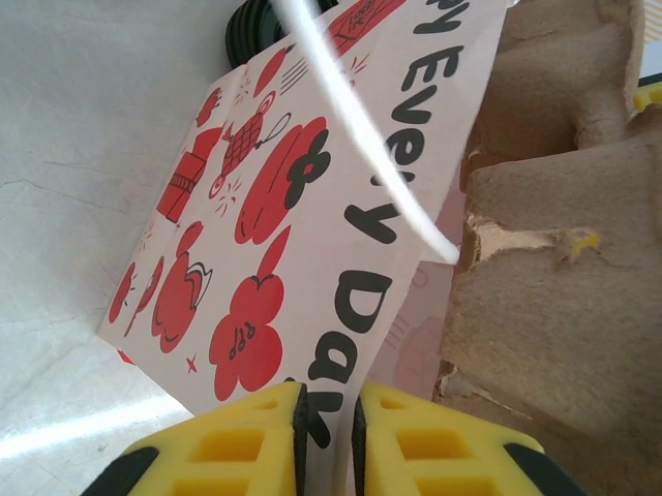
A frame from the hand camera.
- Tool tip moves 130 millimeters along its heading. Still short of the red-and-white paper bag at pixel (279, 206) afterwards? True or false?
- false
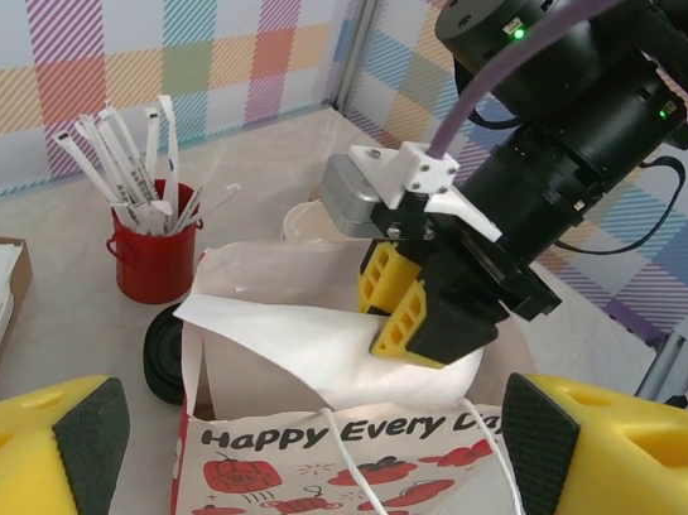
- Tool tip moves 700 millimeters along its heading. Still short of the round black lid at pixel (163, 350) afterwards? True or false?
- false
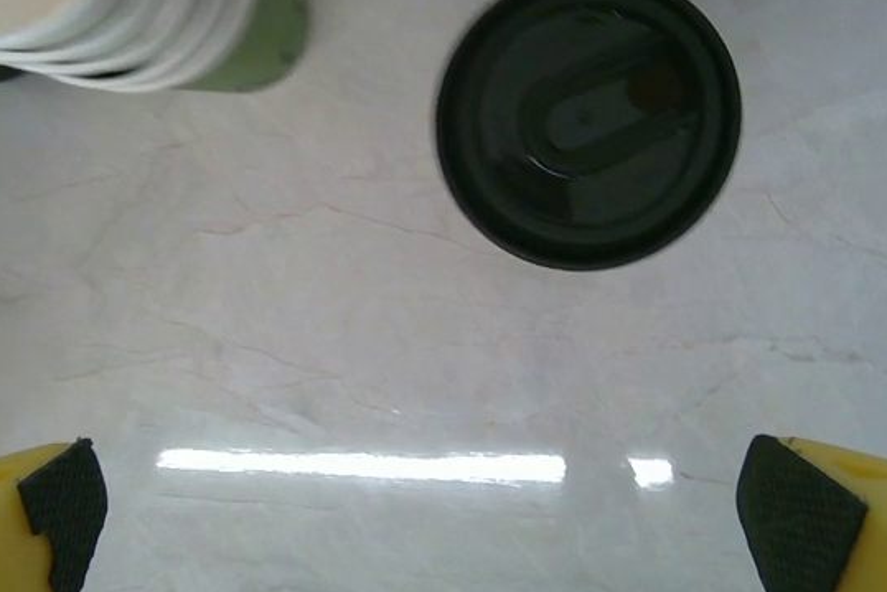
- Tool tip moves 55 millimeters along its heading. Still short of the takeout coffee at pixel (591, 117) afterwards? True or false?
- true
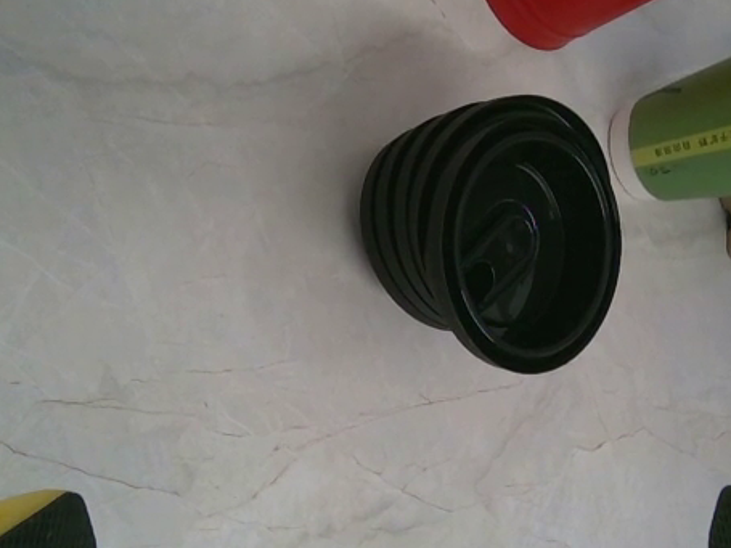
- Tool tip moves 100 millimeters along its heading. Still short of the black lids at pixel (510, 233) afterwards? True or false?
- true
